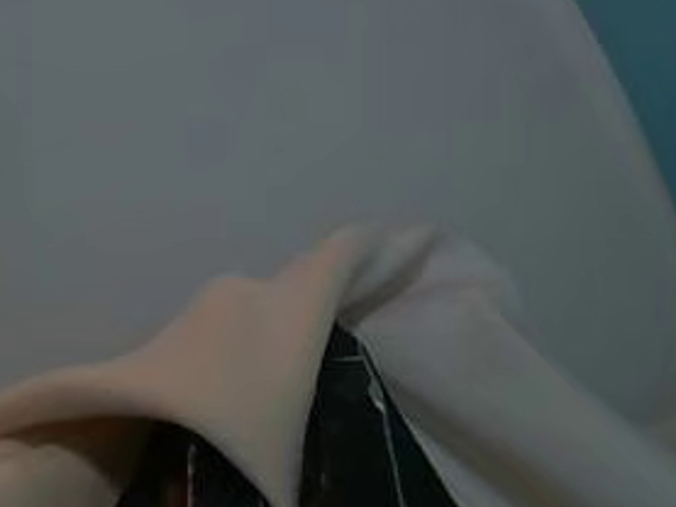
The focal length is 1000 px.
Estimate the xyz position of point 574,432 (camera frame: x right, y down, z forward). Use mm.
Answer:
(23, 18, 104)

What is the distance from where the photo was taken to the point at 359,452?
3.11 inches

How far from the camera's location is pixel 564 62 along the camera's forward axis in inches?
16.65

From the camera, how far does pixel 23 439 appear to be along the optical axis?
0.308ft

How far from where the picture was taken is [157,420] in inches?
3.23

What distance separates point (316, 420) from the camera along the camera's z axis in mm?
81

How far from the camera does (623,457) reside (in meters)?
0.103

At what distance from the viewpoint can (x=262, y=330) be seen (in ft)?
0.296

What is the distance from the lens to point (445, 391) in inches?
4.19

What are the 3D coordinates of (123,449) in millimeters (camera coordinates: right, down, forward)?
(-21, 19, 95)

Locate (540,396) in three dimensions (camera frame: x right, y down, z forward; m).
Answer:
(0.021, 0.015, 0.107)

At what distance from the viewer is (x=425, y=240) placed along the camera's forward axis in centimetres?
12.3
